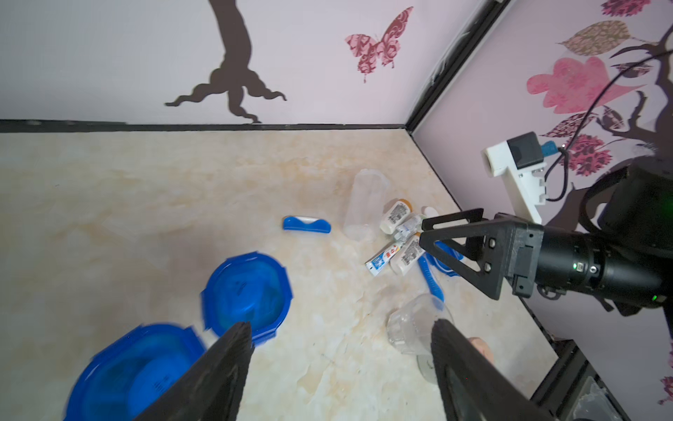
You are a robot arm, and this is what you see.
Q: What is the depth value of the toothpaste tube? Tell me briefly.
A: Roughly 49.8 cm.
Q: The folded blue-and-white toothbrush sits on which side of the fingers, left or right? Tell me briefly.
A: Left!
Q: how far left or right do the fingers have to go to be in line with the toothpaste tube
Tell me briefly.
A: That's 9.1 cm right.
Q: the depth at the folded blue-and-white toothbrush? Tell me briefly.
A: Estimated at 47.0 cm.
